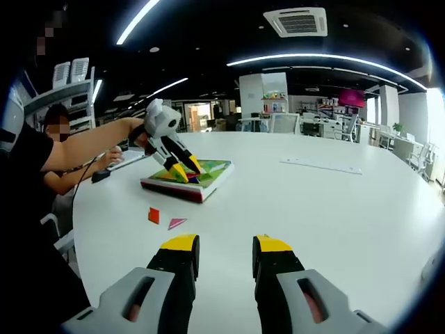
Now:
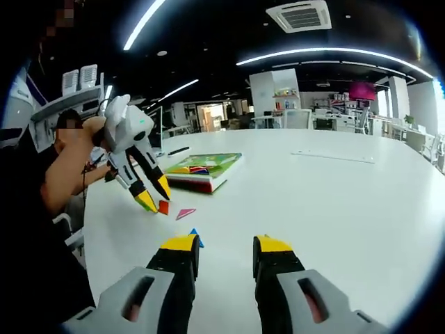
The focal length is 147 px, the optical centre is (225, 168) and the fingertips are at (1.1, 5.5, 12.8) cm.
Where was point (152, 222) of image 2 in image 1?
[143, 230]
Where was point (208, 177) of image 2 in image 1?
[198, 187]
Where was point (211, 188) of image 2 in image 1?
[202, 198]
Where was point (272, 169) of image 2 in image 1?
[261, 179]
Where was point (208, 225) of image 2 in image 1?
[203, 233]
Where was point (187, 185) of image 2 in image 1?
[177, 193]
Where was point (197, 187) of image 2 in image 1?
[187, 196]
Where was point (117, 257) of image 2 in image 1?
[111, 263]
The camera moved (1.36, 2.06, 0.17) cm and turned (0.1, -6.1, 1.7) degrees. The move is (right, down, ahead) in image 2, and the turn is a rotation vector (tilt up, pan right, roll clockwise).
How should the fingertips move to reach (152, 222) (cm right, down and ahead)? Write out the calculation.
Same point in image 1: (143, 230)
Lens distortion: too large to triangulate
Depth ≈ 22.4 cm
Right of the camera ≈ -12.8 cm
Down from the camera ≈ 9.5 cm
From the fingertips = (right, down, depth) - fingertips = (-12.8, 9.5, 22.4) - (1.1, 5.5, 12.8) = (-13.9, 4.0, 9.6) cm
Between the fingers? no
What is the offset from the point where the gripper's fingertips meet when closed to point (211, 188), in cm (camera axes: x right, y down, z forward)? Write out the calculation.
Same point in image 1: (202, 198)
Lens distortion: small
Corrected for the turn = (202, 198) rotated by (-0.1, 6.1, -1.7) degrees = (219, 198)
Parallax in y = 198 - 188 = 10 px
Pixels from centre = 198 - 168 = 30 px
Depth = (focal length * move down - pixels from centre * move ahead) / parallax = (147 * 2.06 - 30 * 0.17) / 10 = (302.82 - 5.1) / 10 = 297.72 / 10 = 29.8 cm
Right of the camera ≈ -2.8 cm
Down from the camera ≈ 4.2 cm
From the fingertips = (right, down, depth) - fingertips = (-2.8, 4.2, 29.8) - (1.1, 5.5, 12.8) = (-3.9, -1.3, 17.0) cm
Between the fingers? no
